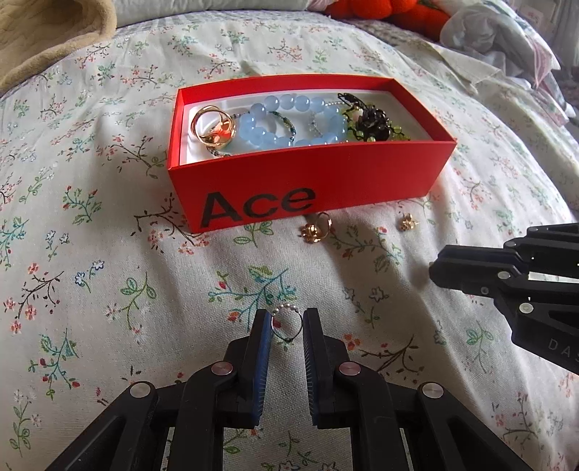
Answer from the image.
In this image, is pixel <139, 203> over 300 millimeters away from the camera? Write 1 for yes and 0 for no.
0

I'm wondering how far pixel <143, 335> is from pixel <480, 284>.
About 183 millimeters, straight-line.

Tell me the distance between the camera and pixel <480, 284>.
I'd estimate 115 millimeters.

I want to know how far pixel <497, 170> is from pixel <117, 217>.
I'd say 387 millimeters.

